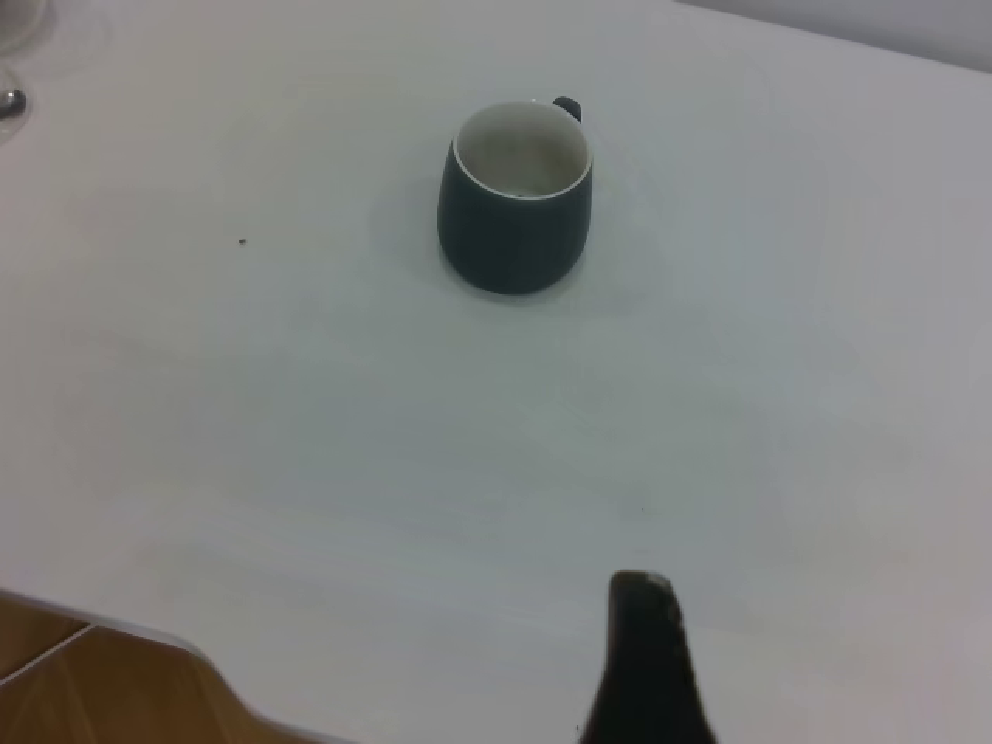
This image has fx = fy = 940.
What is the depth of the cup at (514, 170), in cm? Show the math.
True size ≈ 11.3 cm
Edge pixels: (514, 103), (514, 293)
Size in the image = 293 - 103 = 190 px
Depth = focal length × true size / size in the image = 940 × 11.3 / 190 = 55.9 cm
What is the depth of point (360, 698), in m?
0.461
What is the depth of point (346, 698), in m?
0.460
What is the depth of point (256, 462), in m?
0.522
